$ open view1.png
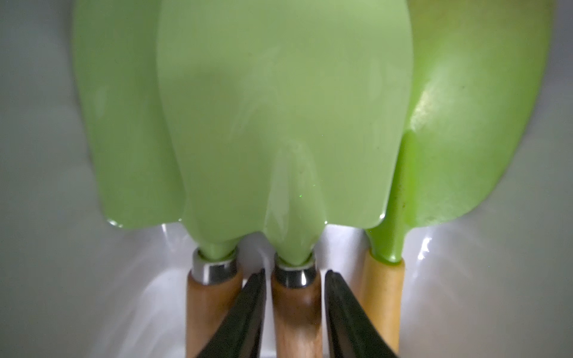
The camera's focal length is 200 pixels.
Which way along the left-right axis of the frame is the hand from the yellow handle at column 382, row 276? Left
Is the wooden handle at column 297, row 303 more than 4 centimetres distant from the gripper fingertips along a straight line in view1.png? No
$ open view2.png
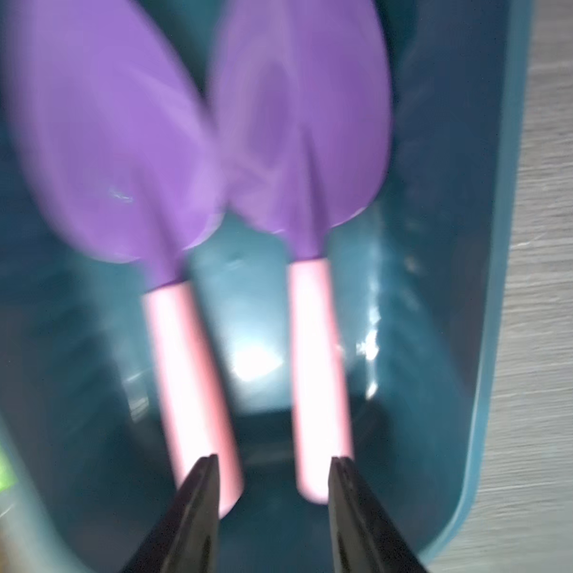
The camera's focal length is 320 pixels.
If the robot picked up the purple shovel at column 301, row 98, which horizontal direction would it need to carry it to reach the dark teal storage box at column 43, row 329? Left
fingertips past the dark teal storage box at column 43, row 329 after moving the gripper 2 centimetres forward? No
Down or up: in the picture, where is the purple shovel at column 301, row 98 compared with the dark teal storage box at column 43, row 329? Up
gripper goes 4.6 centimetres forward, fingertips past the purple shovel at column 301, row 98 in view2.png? No
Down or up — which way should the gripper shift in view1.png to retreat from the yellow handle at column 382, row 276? Down
